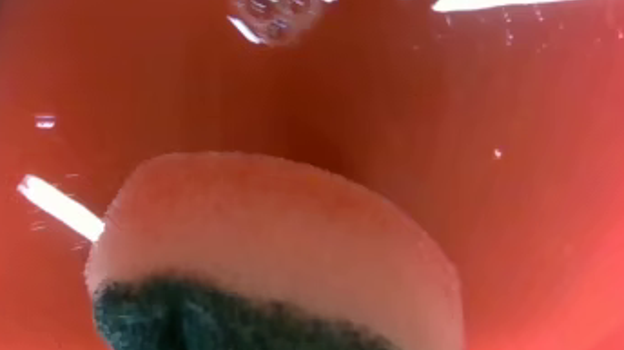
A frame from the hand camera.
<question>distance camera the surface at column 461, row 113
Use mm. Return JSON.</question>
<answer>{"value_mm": 115}</answer>
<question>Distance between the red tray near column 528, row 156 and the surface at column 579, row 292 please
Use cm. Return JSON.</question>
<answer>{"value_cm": 3.5}</answer>
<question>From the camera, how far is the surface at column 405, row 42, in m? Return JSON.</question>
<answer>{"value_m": 0.109}</answer>
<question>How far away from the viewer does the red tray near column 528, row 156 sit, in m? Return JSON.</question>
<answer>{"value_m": 0.118}</answer>
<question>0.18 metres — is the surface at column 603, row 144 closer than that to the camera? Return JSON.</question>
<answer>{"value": true}</answer>
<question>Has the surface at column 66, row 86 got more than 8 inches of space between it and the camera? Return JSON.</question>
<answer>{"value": false}</answer>
